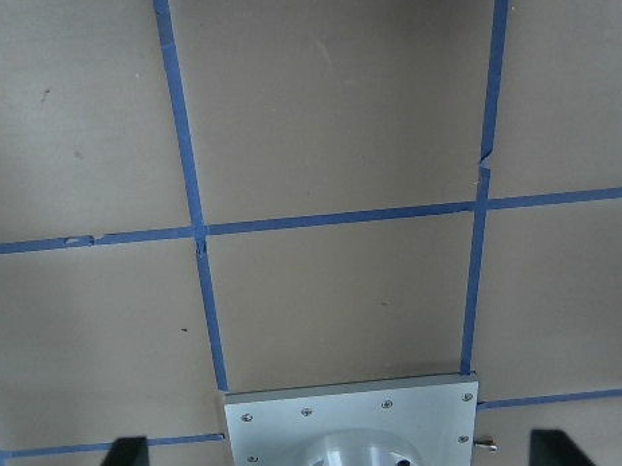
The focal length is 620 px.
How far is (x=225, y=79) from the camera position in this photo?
0.455 meters

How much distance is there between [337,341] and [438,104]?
0.797 feet

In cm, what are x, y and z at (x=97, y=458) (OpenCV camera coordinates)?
(-22.4, 23.7, 65.2)

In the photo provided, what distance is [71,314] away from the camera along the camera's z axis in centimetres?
55.3

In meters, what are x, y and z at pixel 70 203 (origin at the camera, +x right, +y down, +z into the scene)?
(-0.194, -0.024, 0.497)

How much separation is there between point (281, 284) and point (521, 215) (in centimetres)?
21.4

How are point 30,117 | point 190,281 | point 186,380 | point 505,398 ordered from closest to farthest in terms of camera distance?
point 30,117
point 190,281
point 186,380
point 505,398

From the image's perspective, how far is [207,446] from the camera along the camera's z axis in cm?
65.5

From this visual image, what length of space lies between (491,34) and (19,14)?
332mm

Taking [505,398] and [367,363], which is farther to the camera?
[505,398]

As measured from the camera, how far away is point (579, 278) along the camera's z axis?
57.6 cm

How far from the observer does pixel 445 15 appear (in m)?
0.443

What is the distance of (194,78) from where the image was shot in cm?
45.2

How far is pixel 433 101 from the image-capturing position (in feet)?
1.563

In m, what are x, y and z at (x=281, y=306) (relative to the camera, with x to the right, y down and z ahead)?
(-0.027, 0.067, 0.567)

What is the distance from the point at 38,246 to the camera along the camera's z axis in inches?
20.26

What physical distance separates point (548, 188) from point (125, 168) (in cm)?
34.5

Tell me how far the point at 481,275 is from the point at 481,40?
21.1 centimetres

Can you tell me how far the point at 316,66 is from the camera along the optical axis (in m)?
0.455

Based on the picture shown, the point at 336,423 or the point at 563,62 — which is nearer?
the point at 563,62

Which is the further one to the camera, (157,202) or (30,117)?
(157,202)

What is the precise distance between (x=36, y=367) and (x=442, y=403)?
0.395 m

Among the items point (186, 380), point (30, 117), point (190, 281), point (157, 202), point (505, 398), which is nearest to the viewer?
point (30, 117)
